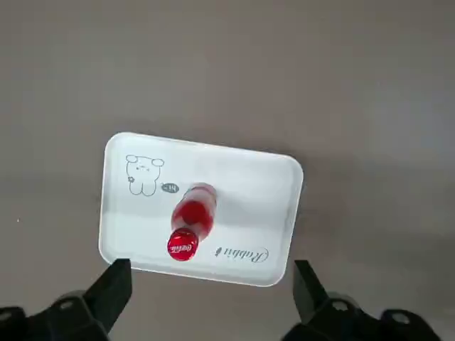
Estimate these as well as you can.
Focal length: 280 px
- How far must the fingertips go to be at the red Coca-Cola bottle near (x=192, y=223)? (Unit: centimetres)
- 13.9 cm away.
